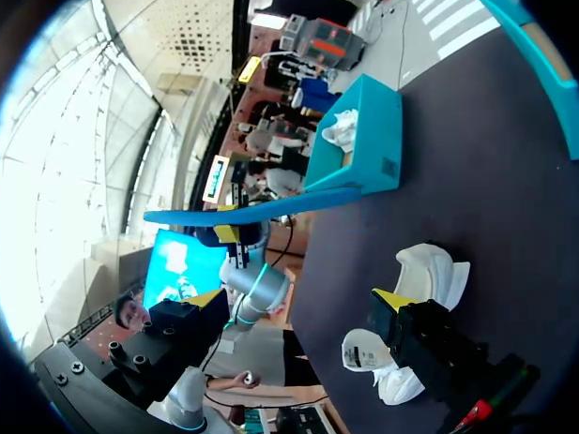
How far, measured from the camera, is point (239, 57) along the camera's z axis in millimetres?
4662

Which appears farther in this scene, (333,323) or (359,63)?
(359,63)

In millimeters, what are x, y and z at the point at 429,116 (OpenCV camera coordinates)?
(318, -235, 327)

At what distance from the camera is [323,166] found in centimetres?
75.3

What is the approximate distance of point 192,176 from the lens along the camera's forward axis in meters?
6.189

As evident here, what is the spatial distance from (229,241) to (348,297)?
16.49 inches

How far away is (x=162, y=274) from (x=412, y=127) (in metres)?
1.752

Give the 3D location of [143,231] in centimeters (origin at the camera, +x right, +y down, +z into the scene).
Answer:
(-451.1, 43.5, 485.3)

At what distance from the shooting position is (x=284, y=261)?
2.818 metres

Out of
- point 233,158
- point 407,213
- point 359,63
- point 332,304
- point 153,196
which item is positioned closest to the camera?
point 407,213

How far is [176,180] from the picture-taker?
18.594ft

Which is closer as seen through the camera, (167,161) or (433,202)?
(433,202)

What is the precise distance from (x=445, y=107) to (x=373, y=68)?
2838 millimetres

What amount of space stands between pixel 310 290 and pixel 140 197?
5.933 m

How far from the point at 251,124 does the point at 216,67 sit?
2491mm

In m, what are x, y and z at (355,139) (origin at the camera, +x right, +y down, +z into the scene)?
(0.141, -0.170, 0.390)

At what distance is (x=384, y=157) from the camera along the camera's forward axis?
1.330 ft

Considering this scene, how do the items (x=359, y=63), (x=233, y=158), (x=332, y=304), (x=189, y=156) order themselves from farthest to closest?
(x=233, y=158), (x=189, y=156), (x=359, y=63), (x=332, y=304)

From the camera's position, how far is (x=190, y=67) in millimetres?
4036

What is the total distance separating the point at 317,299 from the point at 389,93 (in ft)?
2.455

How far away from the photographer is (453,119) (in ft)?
0.839

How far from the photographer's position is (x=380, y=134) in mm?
405

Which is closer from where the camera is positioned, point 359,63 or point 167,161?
point 359,63
